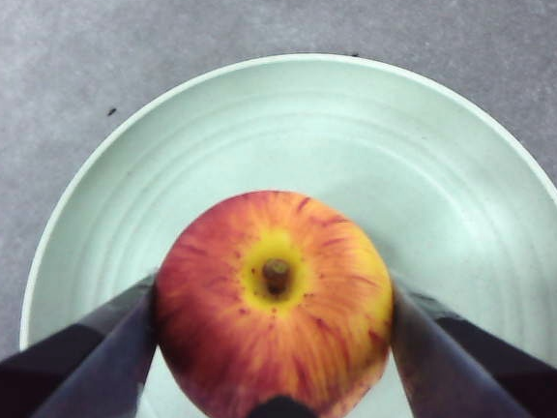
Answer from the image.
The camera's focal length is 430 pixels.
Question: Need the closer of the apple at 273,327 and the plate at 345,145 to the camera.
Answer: The apple

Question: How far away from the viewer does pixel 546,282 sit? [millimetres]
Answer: 157 mm

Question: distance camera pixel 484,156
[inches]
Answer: 6.7 in

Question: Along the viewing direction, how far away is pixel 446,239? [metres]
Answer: 0.175 m

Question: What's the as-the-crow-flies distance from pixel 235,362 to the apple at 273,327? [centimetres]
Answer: 1.2 cm

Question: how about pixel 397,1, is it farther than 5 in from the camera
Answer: Yep

